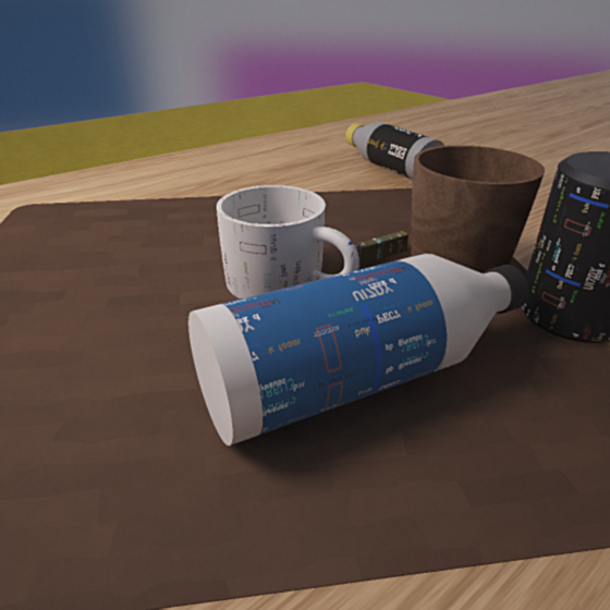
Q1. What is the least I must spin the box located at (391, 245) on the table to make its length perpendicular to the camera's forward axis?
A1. 32 degrees

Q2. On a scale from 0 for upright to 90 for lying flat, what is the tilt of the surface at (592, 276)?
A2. 0 degrees

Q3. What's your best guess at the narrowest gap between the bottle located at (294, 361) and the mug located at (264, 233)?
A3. 3.0 cm

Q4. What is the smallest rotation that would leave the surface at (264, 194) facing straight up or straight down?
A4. 90 degrees

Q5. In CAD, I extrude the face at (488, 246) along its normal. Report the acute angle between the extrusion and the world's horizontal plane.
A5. 6 degrees

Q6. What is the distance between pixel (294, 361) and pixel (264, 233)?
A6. 13.2 cm

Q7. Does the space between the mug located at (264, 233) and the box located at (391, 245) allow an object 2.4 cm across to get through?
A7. yes

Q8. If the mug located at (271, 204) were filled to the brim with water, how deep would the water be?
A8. 5.7 cm

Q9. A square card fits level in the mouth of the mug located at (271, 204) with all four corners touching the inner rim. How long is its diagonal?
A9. 7.4 cm

